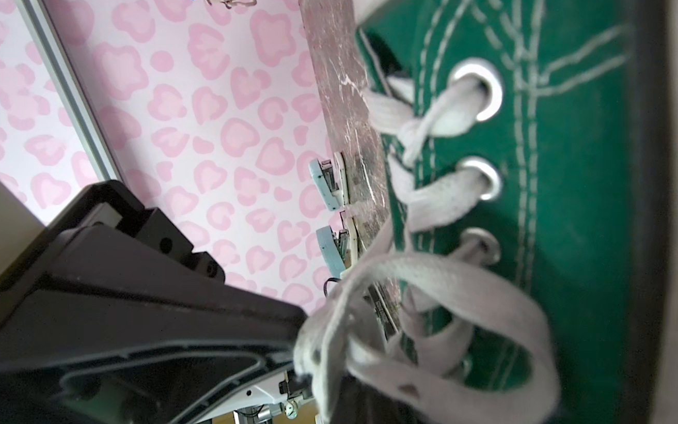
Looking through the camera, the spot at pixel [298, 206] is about 75.2 cm away.
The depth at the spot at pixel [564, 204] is 5.0 cm.
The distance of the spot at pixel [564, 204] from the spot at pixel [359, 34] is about 6.7 cm.
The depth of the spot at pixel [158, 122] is 65.1 cm.
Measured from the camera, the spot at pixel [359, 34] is 9.1 cm away.
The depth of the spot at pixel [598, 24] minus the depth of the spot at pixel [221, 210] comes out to -69.2 cm.
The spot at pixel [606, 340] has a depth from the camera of 5.3 cm.
